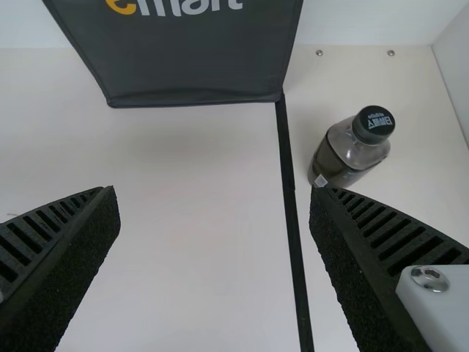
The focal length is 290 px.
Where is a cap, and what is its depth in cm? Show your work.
Location: (374, 125)
Edges: (360, 140), (386, 109)
Apparent span = √((386 − 360)² + (140 − 109)²) = 40 px
True span ≈ 4.3 cm
Distance from the camera = focal length × true span ÷ apparent span = 290 × 4.3 ÷ 40 = 31.2 cm
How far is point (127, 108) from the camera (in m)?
0.488
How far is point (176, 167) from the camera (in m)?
0.451
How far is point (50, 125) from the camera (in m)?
0.473
